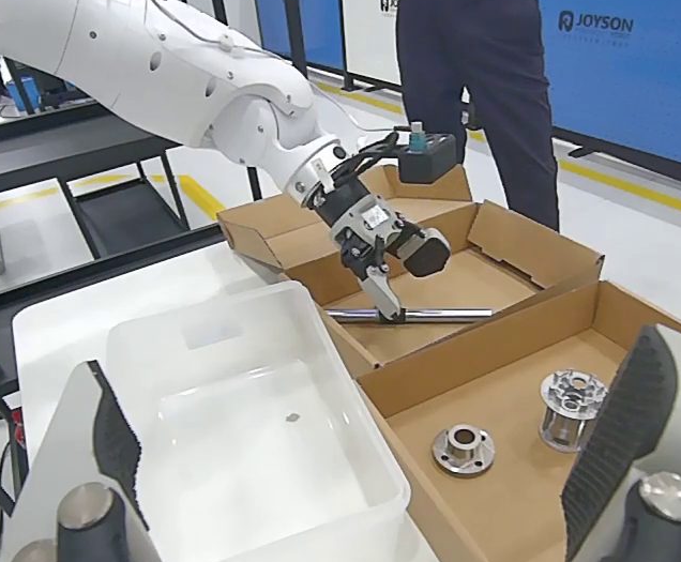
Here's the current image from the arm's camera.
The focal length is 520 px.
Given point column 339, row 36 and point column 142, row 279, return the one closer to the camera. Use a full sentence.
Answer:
Looking at point column 339, row 36 and point column 142, row 279, what sits nearer the lens is point column 142, row 279.
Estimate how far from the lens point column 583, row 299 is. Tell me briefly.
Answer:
Point column 583, row 299 sits 55 centimetres from the camera.
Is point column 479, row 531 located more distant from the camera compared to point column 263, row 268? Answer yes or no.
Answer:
no
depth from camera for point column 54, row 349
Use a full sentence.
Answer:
From the viewpoint of this photo, point column 54, row 349 is 61 centimetres away.
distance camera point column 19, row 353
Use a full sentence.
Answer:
Looking through the camera, point column 19, row 353 is about 61 centimetres away.
